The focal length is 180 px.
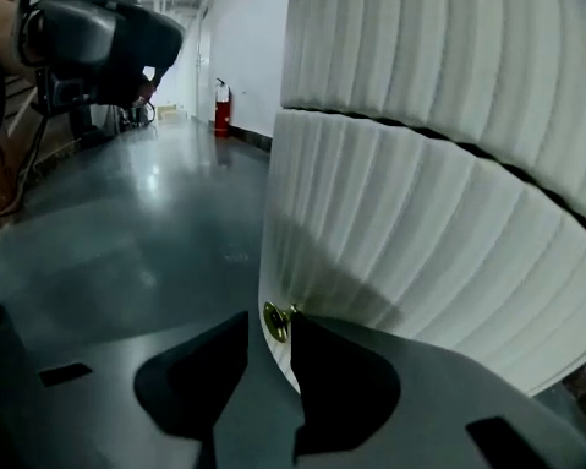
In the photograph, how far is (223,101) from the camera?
4.276ft

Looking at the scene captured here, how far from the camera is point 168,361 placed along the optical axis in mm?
52

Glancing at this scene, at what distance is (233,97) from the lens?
135.9 cm

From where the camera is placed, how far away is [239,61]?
110.8 centimetres
